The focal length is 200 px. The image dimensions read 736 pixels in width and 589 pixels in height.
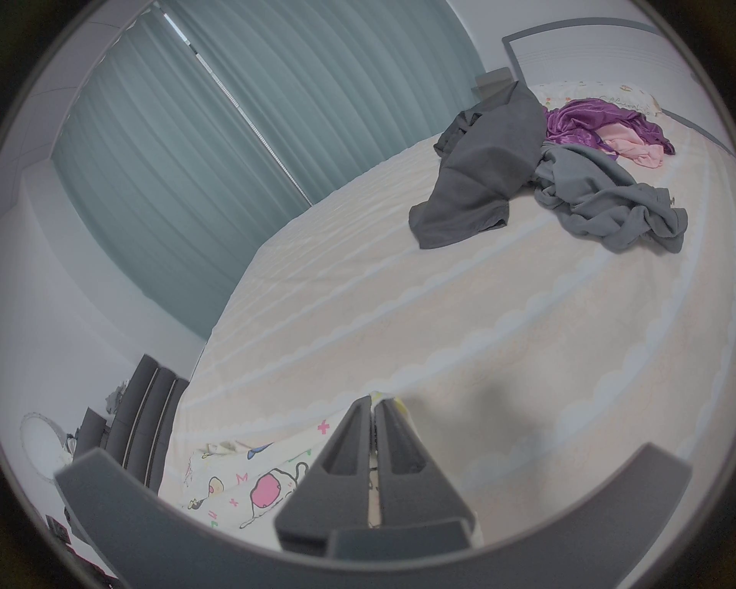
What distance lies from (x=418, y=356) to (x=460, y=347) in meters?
0.03

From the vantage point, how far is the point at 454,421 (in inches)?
4.07

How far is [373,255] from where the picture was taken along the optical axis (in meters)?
0.28

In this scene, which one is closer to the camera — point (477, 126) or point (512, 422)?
point (512, 422)

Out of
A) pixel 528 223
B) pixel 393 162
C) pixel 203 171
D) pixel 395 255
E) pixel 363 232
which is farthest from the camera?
pixel 203 171

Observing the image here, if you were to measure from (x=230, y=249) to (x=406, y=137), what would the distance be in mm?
1476

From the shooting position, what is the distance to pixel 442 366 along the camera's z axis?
132 millimetres

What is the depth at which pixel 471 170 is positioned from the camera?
0.626 feet

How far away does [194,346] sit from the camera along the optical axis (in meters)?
1.50

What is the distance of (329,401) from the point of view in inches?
6.29

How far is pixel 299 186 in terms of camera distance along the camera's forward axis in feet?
3.75

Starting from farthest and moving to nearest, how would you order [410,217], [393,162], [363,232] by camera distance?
1. [393,162]
2. [363,232]
3. [410,217]

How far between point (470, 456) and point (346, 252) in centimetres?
31.8

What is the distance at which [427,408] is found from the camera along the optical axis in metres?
0.12

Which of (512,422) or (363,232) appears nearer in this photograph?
(512,422)

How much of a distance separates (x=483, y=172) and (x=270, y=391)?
35.8cm

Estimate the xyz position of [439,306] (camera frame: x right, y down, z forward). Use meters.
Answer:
(0.063, 0.010, 0.168)

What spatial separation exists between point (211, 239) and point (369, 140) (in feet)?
4.25

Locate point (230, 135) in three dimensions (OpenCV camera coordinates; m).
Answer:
(-0.833, -0.972, 0.842)

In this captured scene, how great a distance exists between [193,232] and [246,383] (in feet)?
5.02

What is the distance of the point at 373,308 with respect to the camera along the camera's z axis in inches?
8.29

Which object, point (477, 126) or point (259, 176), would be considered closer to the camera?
point (477, 126)

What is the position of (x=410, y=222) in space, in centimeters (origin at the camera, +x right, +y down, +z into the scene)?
(6.7, -11.3, 29.2)
